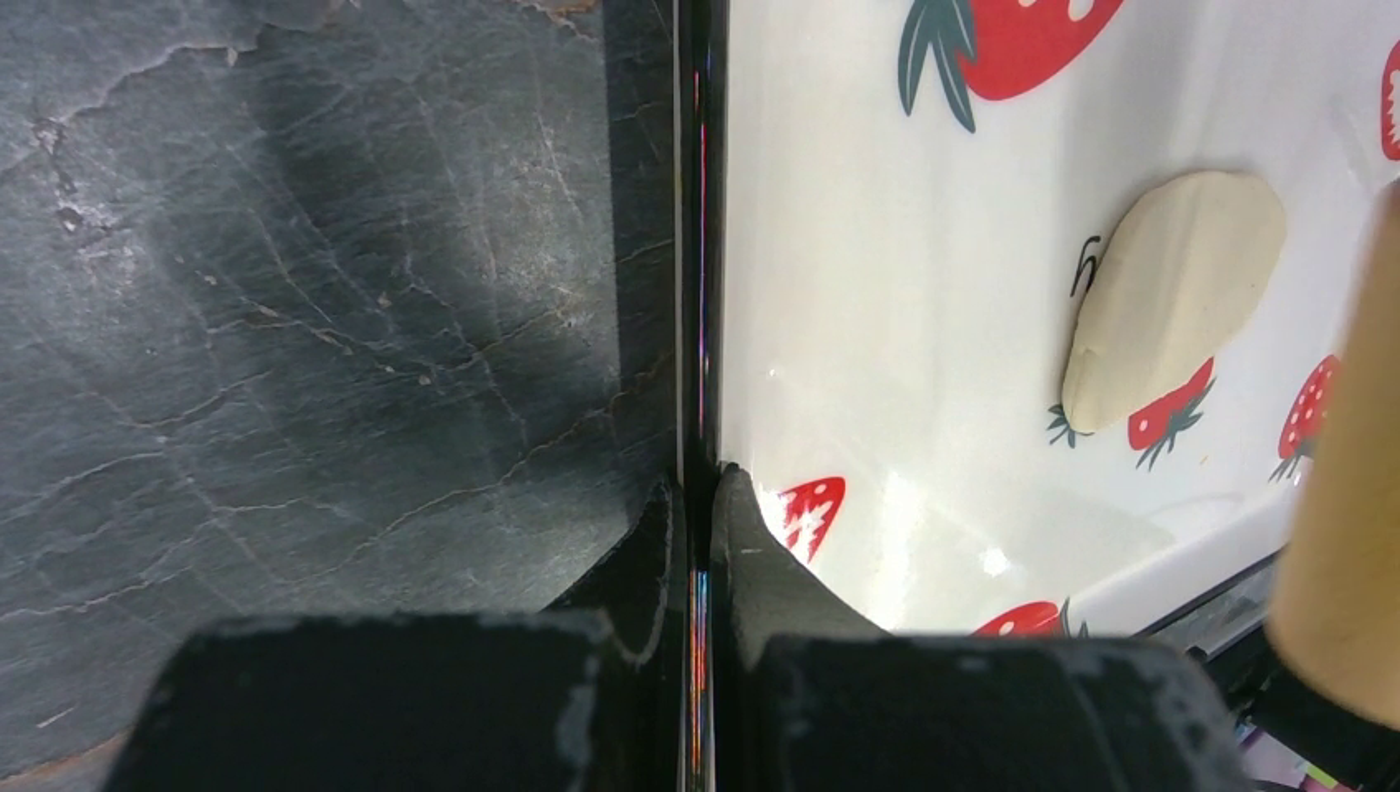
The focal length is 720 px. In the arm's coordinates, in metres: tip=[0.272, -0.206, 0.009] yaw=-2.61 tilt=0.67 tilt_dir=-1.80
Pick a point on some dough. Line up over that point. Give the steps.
Dough: at (1172, 296)
Going straight down, the gripper lands at: (691, 476)
Offset right in the image ≈ 0.164 m
Offset up in the image ≈ 0.019 m
Image right, in the arm's axes = (cos(yaw), sin(yaw)) = (cos(-2.61), sin(-2.61)) = (-0.862, -0.507)
Image up, in the arm's axes = (-sin(yaw), cos(yaw)) = (0.507, -0.862)
Move = offset right × image right + offset up × image up = 0.164 × (-0.862, -0.507) + 0.019 × (0.507, -0.862) = (-0.132, -0.100) m
New position = tip + move = (0.272, -0.206) + (-0.132, -0.100) = (0.140, -0.306) m
Distance to move = √((-0.132)² + (-0.100)²) = 0.166 m
Lined up before the move (within 0.02 m)? 0.166 ≥ 0.02, so no
